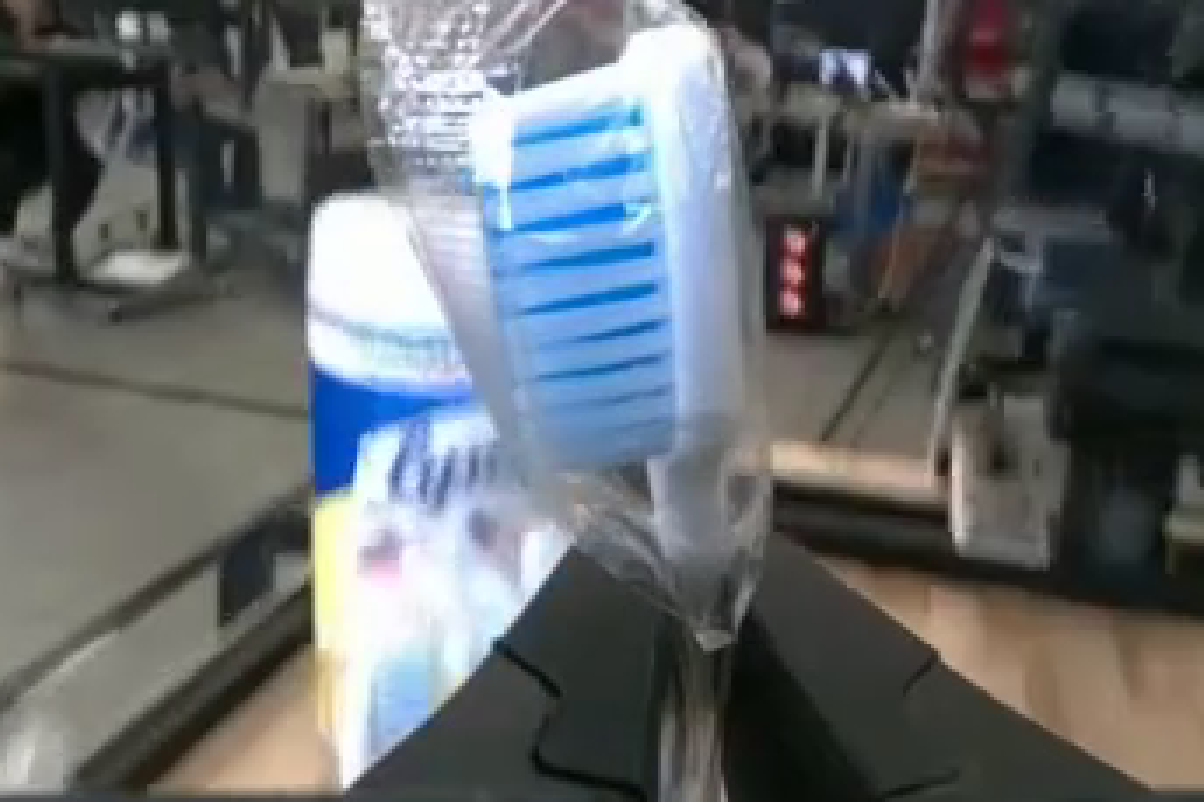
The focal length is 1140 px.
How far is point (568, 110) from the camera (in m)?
0.084
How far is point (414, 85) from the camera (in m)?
0.086
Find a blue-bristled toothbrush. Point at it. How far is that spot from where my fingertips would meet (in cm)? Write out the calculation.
Where the fingertips would meet: pixel (681, 558), depth ≈ 11.0 cm
Blue-bristled toothbrush: pixel (610, 334), depth ≈ 8.5 cm
Forward = object depth - fingertip depth = 8.5 - 11.0 = -2.5 cm
Right of the fingertips ≈ -0.8 cm
Down from the fingertips ≈ -2.1 cm
Distance = √(forward² + right² + down²) = √((-2.5)² + (-0.8)² + (-2.1)²) = 3.4 cm
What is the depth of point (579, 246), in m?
0.085
